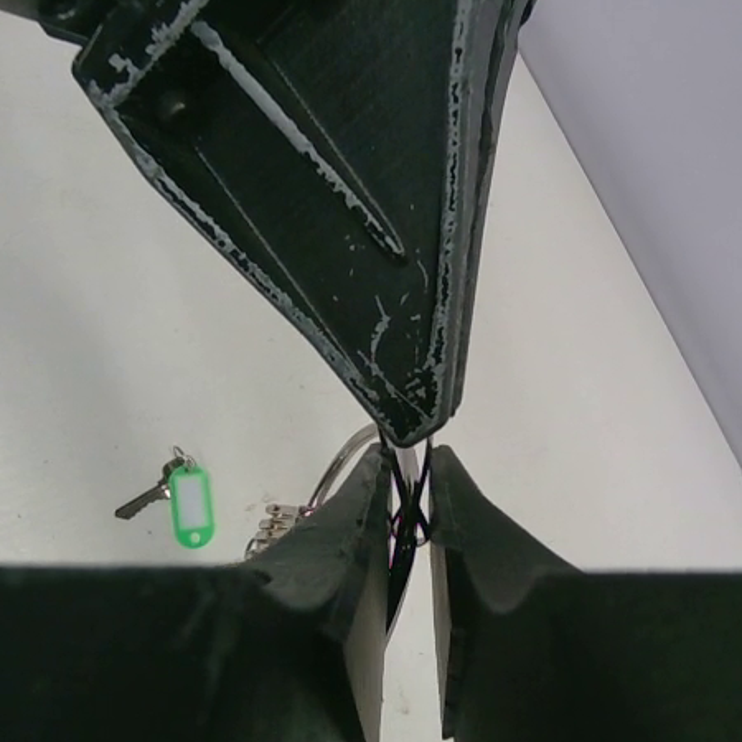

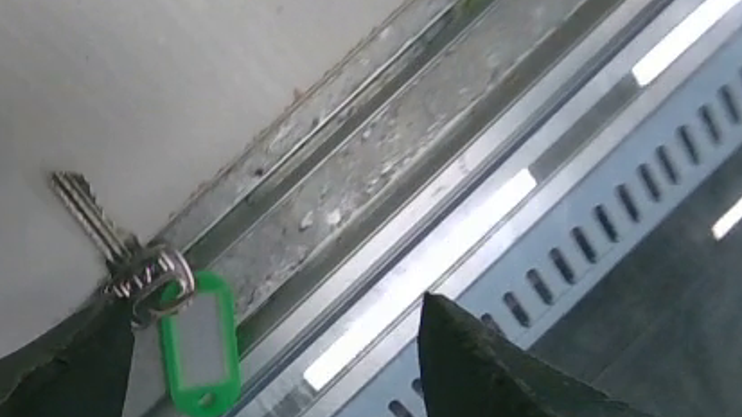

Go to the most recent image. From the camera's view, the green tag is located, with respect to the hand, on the left.
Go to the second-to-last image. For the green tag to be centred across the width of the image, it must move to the right.
